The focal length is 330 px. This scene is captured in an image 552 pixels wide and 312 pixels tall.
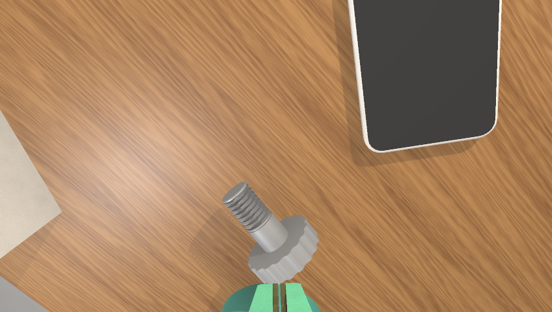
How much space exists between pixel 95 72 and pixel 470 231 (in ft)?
0.892

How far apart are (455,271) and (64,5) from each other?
1.031 ft

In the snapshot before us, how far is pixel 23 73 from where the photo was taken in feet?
0.694

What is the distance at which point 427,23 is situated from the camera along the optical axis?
17.4cm

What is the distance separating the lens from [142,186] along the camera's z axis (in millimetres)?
235

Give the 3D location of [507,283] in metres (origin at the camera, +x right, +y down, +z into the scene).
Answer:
(0.170, 0.094, 0.239)

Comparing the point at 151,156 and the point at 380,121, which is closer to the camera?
the point at 380,121

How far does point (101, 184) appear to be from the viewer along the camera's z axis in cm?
23.7

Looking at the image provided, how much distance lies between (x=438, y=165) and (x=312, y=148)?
82mm

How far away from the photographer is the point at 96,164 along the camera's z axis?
9.11 inches

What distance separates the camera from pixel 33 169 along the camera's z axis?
23.3 centimetres

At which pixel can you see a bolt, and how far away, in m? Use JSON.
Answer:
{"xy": [272, 236], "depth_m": 0.202}

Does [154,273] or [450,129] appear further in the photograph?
[154,273]

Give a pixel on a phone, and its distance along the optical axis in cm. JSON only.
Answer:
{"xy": [426, 70], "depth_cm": 18.2}

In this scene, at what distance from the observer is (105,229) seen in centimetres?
25.2

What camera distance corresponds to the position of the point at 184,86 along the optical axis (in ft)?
0.674

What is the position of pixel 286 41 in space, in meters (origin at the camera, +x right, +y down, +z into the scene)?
(0.006, -0.067, 0.191)

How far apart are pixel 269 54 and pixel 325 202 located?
10.6 cm

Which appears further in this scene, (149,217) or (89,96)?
(149,217)
